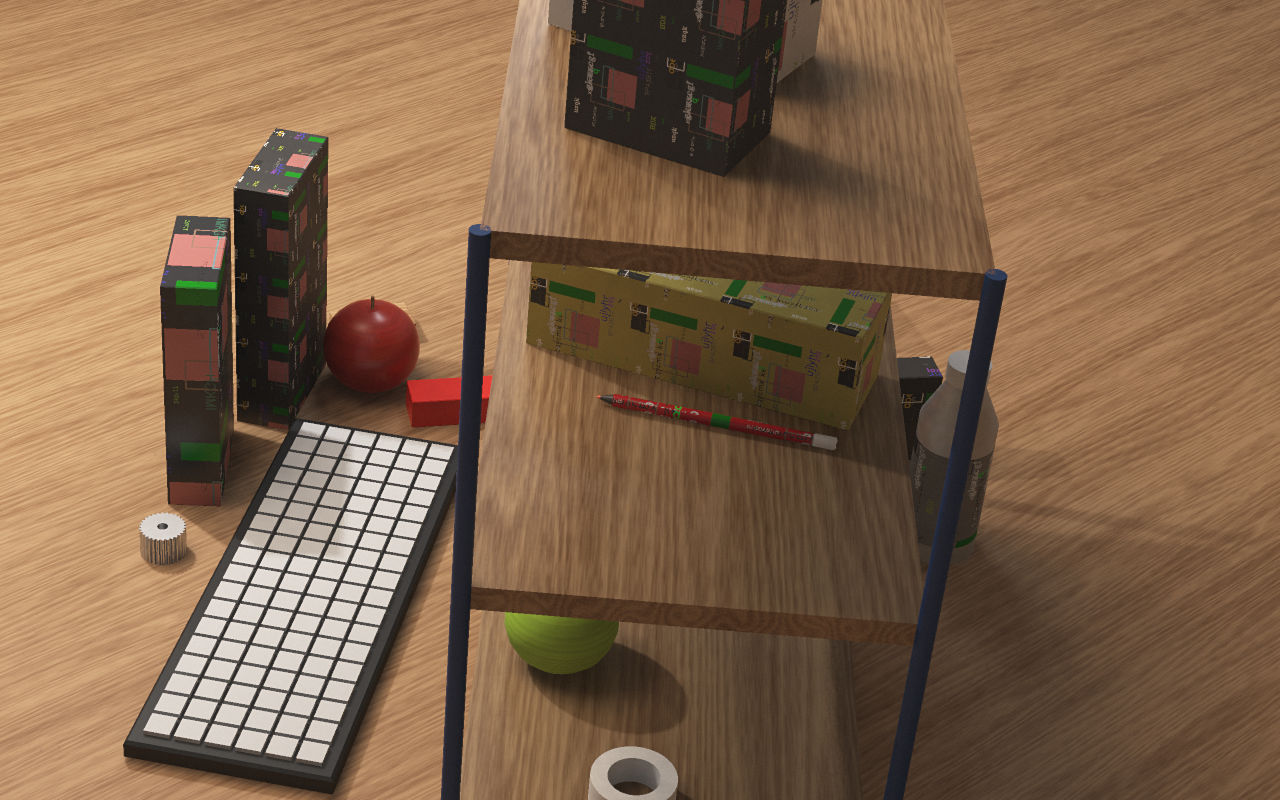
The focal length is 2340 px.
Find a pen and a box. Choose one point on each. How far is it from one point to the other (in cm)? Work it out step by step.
Pen: at (720, 421), depth ≈ 134.8 cm
Box: at (280, 277), depth ≈ 163.6 cm
Gap in the image plane ≈ 31.4 cm
Depth gap = 163.6 - 134.8 = 28.8 cm
Distance = √(gap in the image plane² + depth gap²) = √(31.4² + 28.8²) = 42.6 cm
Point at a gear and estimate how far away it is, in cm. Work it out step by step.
Pixel: (163, 539)
Edges: (161, 513), (164, 565)
Apparent size = √((164 - 161)² + (565 - 513)²) = 52 px
True size ≈ 3.5 cm
Depth = focal length · true size / apparent size = 2340 · 3.5 / 52 = 157.5 cm
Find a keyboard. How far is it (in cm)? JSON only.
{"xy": [301, 610], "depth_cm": 151.4}
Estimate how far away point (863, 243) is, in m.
1.114
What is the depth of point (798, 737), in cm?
145.6
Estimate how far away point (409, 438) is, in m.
1.688
